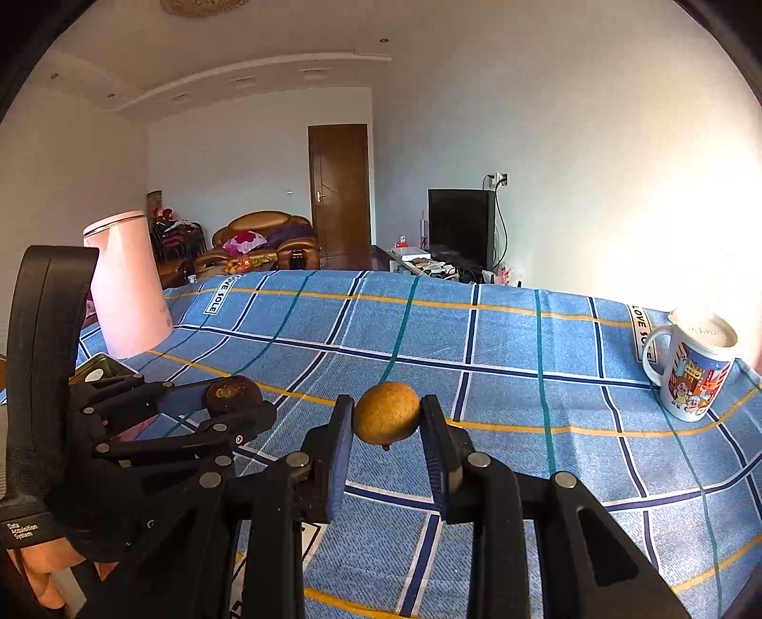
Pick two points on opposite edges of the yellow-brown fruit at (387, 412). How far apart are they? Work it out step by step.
True size ≈ 2.6 cm
Opposite edges: (376, 444), (398, 382)
Size in pixels = √((398 − 376)² + (444 − 382)²) = 66 px
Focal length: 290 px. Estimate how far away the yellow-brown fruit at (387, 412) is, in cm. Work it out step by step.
Depth = focal length × true size / size in pixels = 290 × 2.6 / 66 = 11.4 cm
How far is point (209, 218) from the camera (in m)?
3.481
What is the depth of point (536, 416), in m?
0.216
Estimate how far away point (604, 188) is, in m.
0.815
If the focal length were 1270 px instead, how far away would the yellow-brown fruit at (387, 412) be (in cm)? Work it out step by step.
Depth = focal length × true size / size in pixels = 1270 × 2.6 / 66 = 50.0 cm
